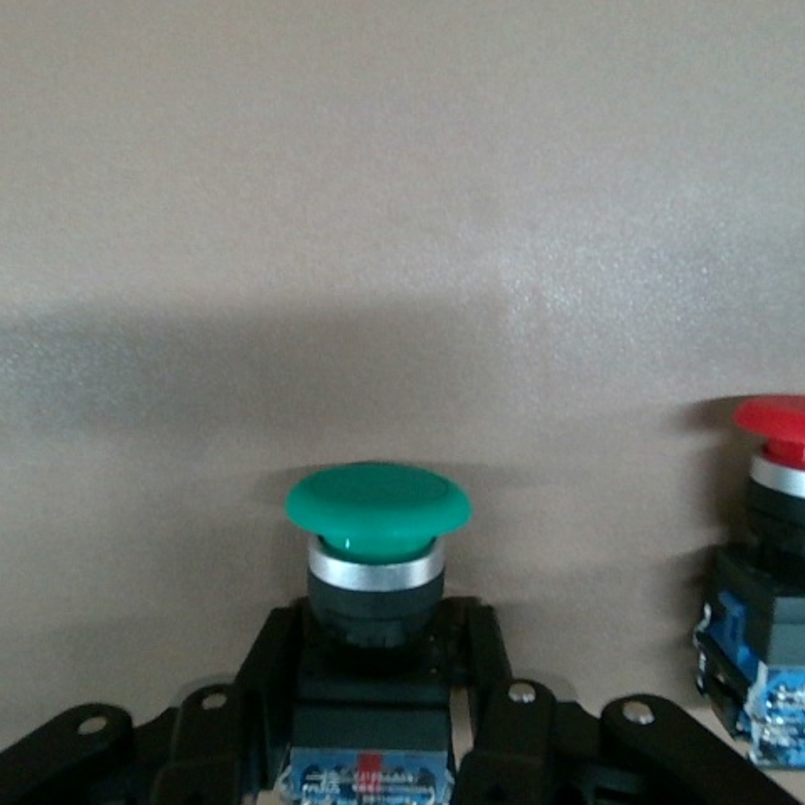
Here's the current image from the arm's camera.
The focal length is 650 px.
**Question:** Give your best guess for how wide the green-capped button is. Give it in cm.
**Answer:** 3.6 centimetres

